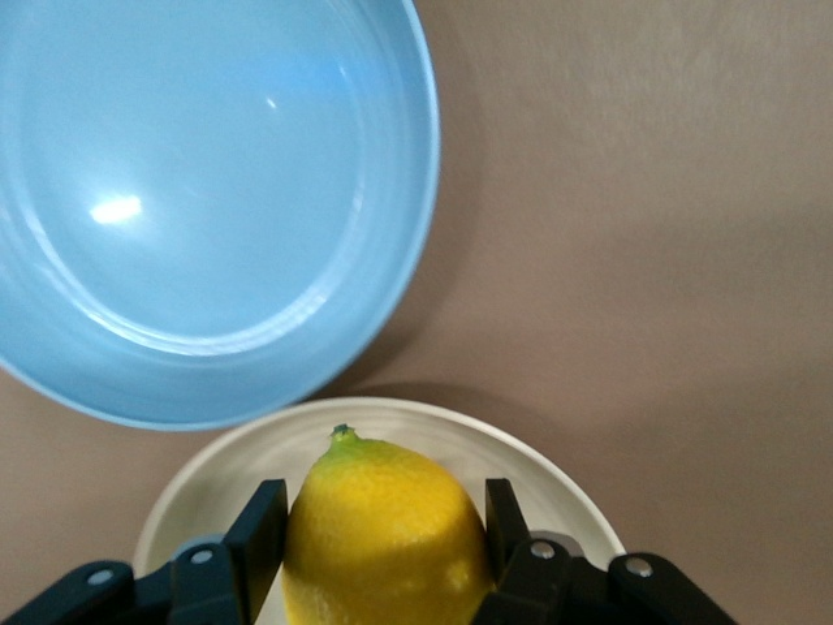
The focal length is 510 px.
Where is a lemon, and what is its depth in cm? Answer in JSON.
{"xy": [385, 537], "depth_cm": 13.1}
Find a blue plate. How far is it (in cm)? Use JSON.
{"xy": [218, 166], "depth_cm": 18.3}
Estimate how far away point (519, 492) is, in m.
0.188
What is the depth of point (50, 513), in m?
0.227
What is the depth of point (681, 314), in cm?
17.4
